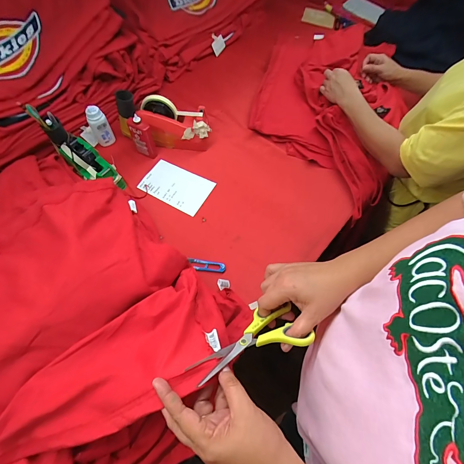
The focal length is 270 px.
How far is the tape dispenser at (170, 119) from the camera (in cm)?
67.3
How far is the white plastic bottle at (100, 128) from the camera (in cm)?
66.9
